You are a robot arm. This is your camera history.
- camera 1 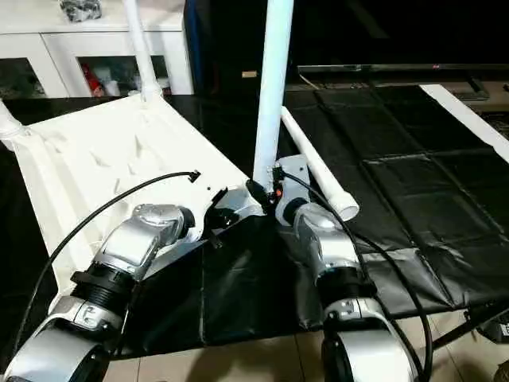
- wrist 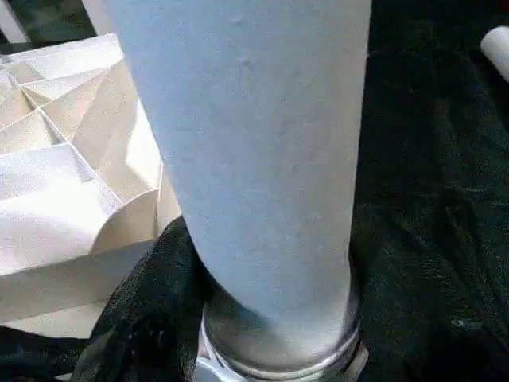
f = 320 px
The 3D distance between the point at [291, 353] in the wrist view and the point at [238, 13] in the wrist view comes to 88 millimetres.
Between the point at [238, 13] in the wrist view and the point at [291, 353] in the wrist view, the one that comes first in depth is the point at [238, 13] in the wrist view.
